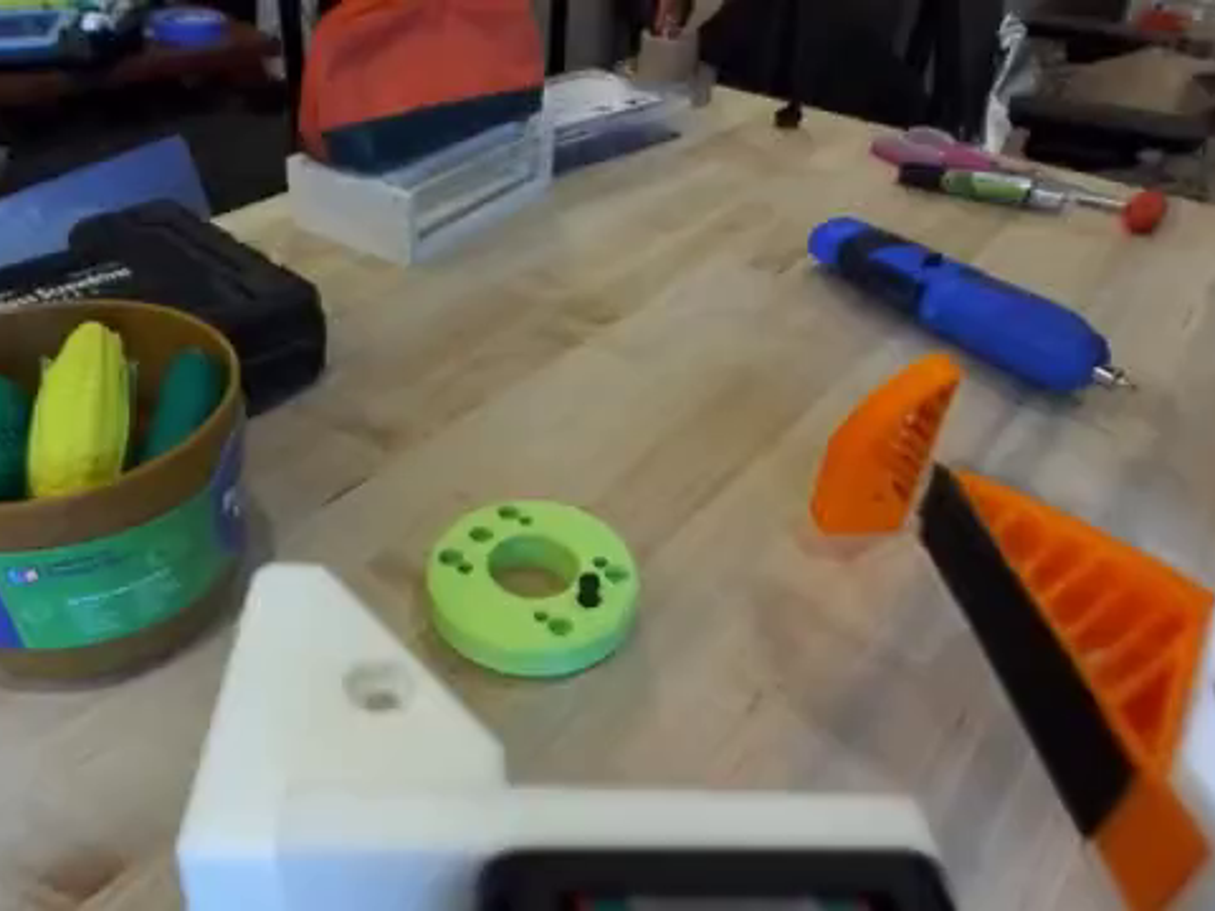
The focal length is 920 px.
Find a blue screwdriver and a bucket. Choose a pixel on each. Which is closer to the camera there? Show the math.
Blue screwdriver: pixel (1006, 325), depth ≈ 52.4 cm
Bucket: pixel (74, 583), depth ≈ 31.0 cm
Depths: 31.0 < 52.4
Closer: bucket
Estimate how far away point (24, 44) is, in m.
1.32
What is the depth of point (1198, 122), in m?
1.19
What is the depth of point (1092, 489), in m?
0.46
